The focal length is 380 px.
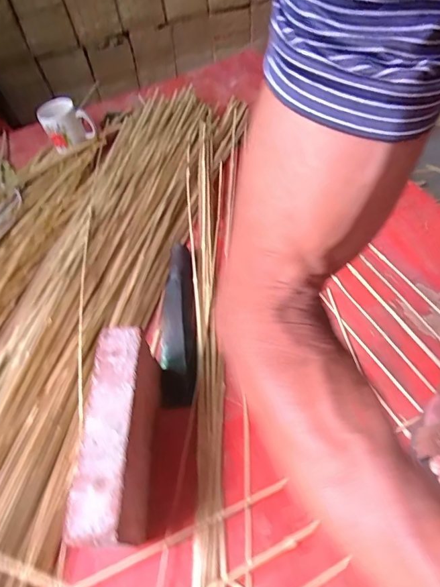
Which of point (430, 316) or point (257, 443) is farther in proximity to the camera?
point (430, 316)

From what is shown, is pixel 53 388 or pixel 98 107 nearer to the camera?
pixel 53 388

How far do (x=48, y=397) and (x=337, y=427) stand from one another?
0.427 m

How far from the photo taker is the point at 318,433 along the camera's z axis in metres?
0.175

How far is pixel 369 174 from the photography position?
0.173 metres

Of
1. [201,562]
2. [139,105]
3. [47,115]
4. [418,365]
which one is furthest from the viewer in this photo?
[139,105]

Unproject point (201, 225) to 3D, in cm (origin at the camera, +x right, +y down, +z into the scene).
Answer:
(-3.3, -11.9, 70.6)

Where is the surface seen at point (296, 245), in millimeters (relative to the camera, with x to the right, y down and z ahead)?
(39, -23, 196)

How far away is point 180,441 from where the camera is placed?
46.9 cm

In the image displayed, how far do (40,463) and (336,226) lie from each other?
440 mm

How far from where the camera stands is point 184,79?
1030 mm

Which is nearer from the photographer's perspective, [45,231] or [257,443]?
[257,443]

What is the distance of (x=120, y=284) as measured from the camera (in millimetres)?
616

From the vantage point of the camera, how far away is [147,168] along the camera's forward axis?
2.549ft

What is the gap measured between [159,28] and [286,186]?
1.816 meters

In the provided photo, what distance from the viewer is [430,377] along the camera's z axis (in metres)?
0.500

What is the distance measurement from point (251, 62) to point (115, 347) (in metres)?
0.939

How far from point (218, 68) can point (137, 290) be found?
2.445 ft

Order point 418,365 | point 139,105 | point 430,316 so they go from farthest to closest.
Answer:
point 139,105 > point 430,316 > point 418,365

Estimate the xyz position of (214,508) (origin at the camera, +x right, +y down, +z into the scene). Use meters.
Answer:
(-0.006, 0.245, 0.409)

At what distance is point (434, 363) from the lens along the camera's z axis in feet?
1.665

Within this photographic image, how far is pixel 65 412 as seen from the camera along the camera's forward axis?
18.97 inches

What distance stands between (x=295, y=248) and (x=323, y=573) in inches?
14.31
